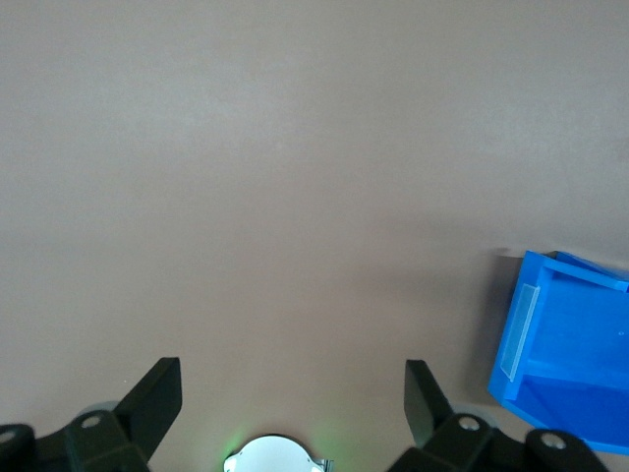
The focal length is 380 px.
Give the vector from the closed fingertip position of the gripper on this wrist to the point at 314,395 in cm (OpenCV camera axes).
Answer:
(0.6, 21.3, 50.9)

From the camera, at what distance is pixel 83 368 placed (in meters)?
0.688

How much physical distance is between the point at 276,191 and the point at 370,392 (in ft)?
1.257

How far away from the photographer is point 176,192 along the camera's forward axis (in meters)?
0.609

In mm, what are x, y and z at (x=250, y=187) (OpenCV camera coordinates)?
(-107, -84, 604)

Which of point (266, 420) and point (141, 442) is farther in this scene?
point (266, 420)

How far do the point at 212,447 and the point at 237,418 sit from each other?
84 millimetres

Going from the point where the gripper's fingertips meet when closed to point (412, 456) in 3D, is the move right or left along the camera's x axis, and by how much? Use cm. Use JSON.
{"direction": "right", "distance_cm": 3.2}

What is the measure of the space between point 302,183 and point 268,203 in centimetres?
6.2

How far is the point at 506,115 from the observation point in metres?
0.560

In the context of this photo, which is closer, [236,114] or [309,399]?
[236,114]

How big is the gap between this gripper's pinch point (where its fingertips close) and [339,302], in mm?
474

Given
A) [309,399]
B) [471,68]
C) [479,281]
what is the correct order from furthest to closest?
[309,399] > [479,281] > [471,68]

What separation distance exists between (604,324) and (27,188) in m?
0.965

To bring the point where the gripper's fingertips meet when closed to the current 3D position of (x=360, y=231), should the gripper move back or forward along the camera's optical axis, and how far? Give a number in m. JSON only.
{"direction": "forward", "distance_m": 0.443}

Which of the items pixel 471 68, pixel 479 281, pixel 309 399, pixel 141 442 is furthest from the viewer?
pixel 309 399

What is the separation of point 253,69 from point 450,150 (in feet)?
1.051

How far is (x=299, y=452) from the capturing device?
0.686 meters

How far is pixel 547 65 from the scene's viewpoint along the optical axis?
0.544 meters

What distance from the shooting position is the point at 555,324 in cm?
61.5

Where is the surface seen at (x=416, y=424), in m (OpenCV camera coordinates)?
(0.035, 0.065, 0.134)

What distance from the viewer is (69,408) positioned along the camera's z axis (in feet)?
2.323

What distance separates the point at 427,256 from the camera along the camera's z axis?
0.607m

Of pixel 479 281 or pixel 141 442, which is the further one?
pixel 479 281

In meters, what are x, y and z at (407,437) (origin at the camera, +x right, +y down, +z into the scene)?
(0.162, 0.355, 0.682)

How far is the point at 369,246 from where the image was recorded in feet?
2.004

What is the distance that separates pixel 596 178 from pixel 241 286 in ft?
1.895
